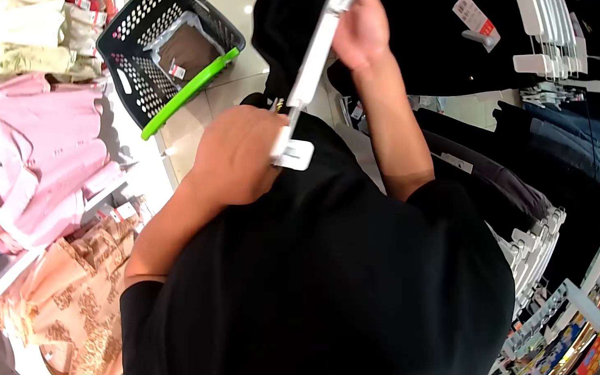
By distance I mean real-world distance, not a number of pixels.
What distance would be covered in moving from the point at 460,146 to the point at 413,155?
33.8 cm

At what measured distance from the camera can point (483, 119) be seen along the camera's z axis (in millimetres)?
1460

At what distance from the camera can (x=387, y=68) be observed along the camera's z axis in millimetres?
279

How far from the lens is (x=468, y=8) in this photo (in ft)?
0.776

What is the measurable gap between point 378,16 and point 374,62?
2.35 inches

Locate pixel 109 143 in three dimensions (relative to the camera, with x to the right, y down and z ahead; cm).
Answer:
(-98.1, -21.0, 102.7)

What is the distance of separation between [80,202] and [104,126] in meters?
0.721

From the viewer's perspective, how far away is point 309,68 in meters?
0.188

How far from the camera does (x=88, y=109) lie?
632 mm

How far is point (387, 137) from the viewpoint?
0.332 metres

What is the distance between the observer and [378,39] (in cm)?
25.7

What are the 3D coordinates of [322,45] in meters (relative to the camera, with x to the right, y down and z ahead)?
(0.021, -0.120, 0.192)

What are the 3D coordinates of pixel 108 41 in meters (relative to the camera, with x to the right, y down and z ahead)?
(-0.676, -0.513, 0.597)

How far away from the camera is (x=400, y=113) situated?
312 mm

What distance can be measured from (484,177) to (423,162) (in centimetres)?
27.7

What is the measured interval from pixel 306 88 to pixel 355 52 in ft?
0.467

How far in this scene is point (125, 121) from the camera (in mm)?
1050
